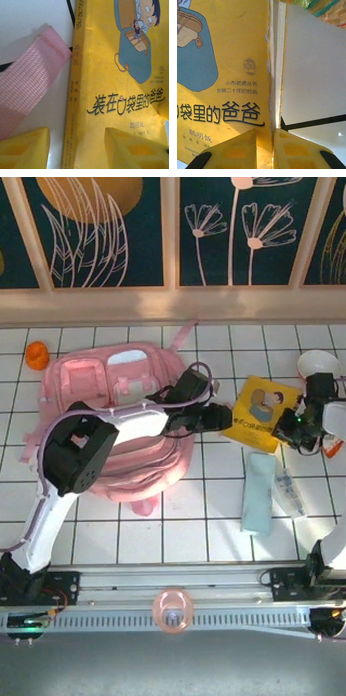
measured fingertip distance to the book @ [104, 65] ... 5 centimeters.
